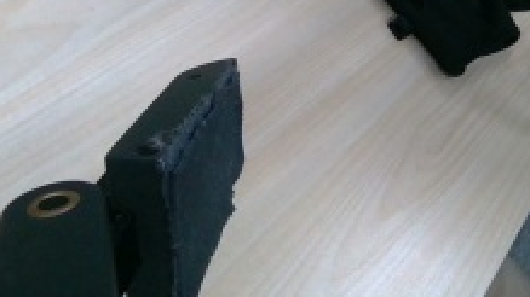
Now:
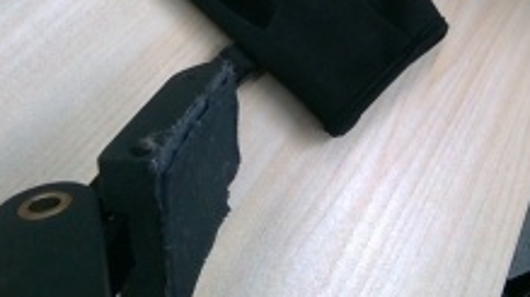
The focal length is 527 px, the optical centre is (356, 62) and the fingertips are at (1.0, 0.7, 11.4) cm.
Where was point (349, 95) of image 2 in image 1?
[462, 53]
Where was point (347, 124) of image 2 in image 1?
[459, 71]
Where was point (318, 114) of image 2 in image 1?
[441, 63]
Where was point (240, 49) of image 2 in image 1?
[407, 19]
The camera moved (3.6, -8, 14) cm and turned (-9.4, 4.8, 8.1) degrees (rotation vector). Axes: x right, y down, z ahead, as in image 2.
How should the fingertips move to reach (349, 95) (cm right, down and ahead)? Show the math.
Match in image 1: (462, 53)
Lens distortion: small
With the camera's turn undone = (462, 53) rotated by (9.4, -4.8, -8.1) degrees = (410, -46)
Disparity in y = -46 - 95 = -141 px
Pixels from centre = -46 - 62 = -108 px
Depth = (focal length · move down - pixels from centre · move ahead) / disparity = (527 · (-8) - (-108) · 14) / (-141) = (-4216 - (-1512)) / (-141) = -2704 / (-141) = 19.2 cm
Right of the camera = (x - centre x) · depth / focal length = (349 - 356) · 19.2 / 527 = -0.3 cm
Down from the camera = (y - centre y) · depth / focal length = (95 - 62) · 19.2 / 527 = 1.2 cm
From the fingertips = (right, down, depth) - fingertips = (-0.3, 1.2, 19.2) - (1.0, 0.7, 11.4) = (-1.3, 0.5, 7.8) cm
Between the fingers? no
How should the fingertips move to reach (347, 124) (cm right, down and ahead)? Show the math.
Match in image 1: (459, 71)
Lens distortion: small
With the camera's turn undone = (459, 71) rotated by (9.4, -4.8, -8.1) degrees = (409, -27)
Disparity in y = -27 - 124 = -151 px
Pixels from centre = -27 - 62 = -89 px
Depth = (focal length · move down - pixels from centre · move ahead) / disparity = (527 · (-8) - (-89) · 14) / (-151) = (-4216 - (-1246)) / (-151) = -2970 / (-151) = 19.7 cm
Right of the camera = (x - centre x) · depth / focal length = (347 - 356) · 19.7 / 527 = -0.3 cm
Down from the camera = (y - centre y) · depth / focal length = (124 - 62) · 19.7 / 527 = 2.3 cm
From the fingertips = (right, down, depth) - fingertips = (-0.3, 2.3, 19.7) - (1.0, 0.7, 11.4) = (-1.3, 1.6, 8.3) cm
Between the fingers? no
